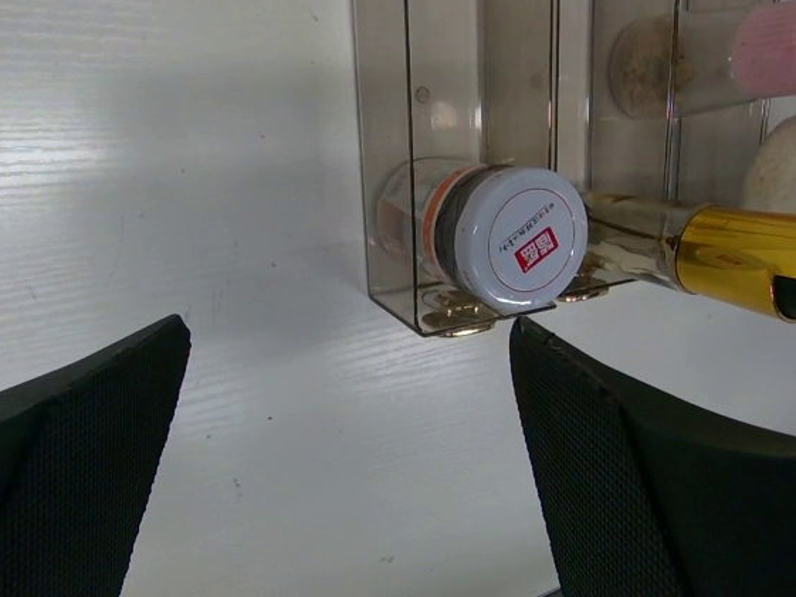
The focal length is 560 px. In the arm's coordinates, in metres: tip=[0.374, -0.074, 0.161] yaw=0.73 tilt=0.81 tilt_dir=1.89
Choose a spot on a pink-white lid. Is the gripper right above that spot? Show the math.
Pink-white lid: pixel (779, 37)
Where the gripper would land: (243, 251)
Gap right in the picture ~ 0.240 m
Gap up in the picture ~ 0.107 m
Picture right, in the arm's axes = (cos(yaw), sin(yaw)) = (cos(0.73), sin(0.73)) = (0.745, 0.667)
Picture up, in the arm's axes = (-sin(yaw), cos(yaw)) = (-0.667, 0.745)
Move = gap right * picture right + gap up * picture up = 0.240 * (0.745, 0.667) + 0.107 * (-0.667, 0.745) = (0.107, 0.240) m
Target = tip + move = (0.374, -0.074) + (0.107, 0.240) = (0.481, 0.166) m
Distance to move = sqrt(0.107**2 + 0.240**2) = 0.263 m
Lined up (within 0.02 m)? 0.263 >= 0.02, so no
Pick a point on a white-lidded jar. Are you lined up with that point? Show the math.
White-lidded jar: pixel (501, 231)
Where the gripper would land: (243, 251)
Gap right in the picture ~ 0.087 m
Gap up in the picture ~ 0.018 m
Picture right, in the arm's axes = (cos(yaw), sin(yaw)) = (cos(0.73), sin(0.73)) = (0.745, 0.667)
Picture up, in the arm's axes = (-sin(yaw), cos(yaw)) = (-0.667, 0.745)
Move = gap right * picture right + gap up * picture up = 0.087 * (0.745, 0.667) + 0.018 * (-0.667, 0.745) = (0.053, 0.071) m
Target = tip + move = (0.374, -0.074) + (0.053, 0.071) = (0.427, -0.003) m
Distance to move = sqrt(0.053**2 + 0.071**2) = 0.089 m
Lined up (within 0.02 m)? 0.089 >= 0.02, so no
